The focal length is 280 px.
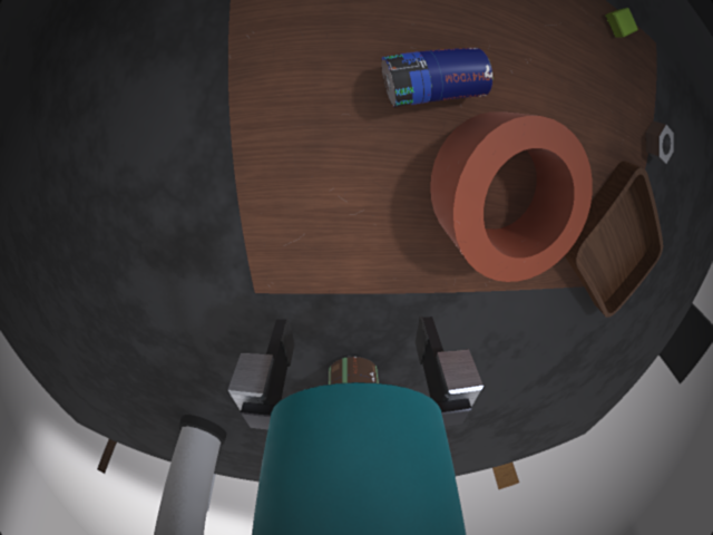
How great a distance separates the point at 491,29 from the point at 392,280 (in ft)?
0.708

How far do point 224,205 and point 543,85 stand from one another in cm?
26.4

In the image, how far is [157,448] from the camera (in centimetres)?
51.2

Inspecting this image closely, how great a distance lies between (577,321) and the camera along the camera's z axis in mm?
281

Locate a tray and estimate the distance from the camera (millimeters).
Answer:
(618, 239), 213 millimeters

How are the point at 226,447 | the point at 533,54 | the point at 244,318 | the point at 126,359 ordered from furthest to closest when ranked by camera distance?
the point at 226,447 → the point at 126,359 → the point at 244,318 → the point at 533,54

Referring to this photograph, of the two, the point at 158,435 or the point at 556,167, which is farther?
the point at 158,435

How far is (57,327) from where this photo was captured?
0.870 feet

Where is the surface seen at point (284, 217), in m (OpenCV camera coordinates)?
(-0.053, -0.037, 0.198)

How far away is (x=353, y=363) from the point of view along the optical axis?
267 mm

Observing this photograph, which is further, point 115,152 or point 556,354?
point 556,354

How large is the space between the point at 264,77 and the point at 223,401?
1.295 feet

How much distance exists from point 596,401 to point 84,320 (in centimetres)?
108.3

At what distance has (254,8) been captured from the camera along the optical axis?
115mm

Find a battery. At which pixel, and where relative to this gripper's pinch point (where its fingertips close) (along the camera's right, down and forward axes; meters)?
[436, 76], offset (0.045, -0.139, -0.023)

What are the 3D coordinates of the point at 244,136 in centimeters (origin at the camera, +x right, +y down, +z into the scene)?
(-7.7, -9.0, 16.5)

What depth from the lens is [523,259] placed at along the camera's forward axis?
168 millimetres

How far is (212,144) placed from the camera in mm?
165

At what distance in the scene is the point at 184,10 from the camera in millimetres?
107
